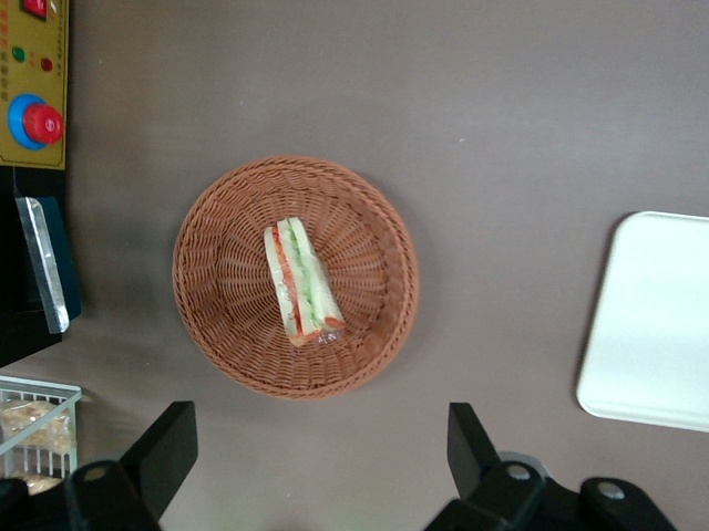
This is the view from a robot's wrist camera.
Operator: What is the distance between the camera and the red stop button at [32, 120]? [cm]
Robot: Approximately 45.1 cm.
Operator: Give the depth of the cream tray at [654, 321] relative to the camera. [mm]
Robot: I'd estimate 523 mm.
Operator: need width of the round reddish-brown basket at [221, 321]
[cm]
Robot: It measures about 29.0 cm.
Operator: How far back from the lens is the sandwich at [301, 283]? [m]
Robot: Somewhere near 0.460 m.
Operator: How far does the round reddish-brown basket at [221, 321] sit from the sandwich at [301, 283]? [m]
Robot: It's about 0.158 m.
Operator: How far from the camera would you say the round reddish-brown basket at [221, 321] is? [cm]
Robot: Around 55.4 cm.
